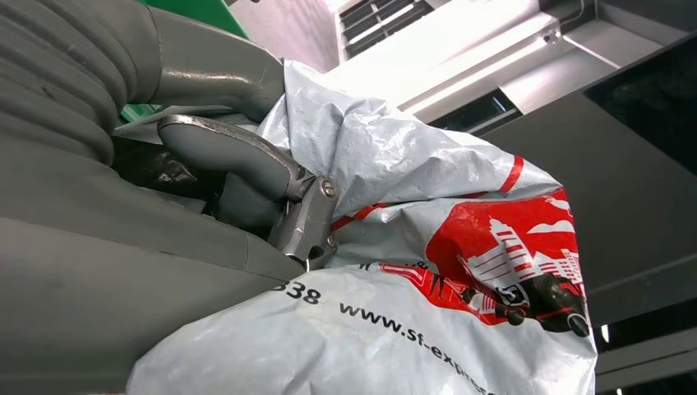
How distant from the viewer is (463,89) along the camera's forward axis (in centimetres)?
306.5
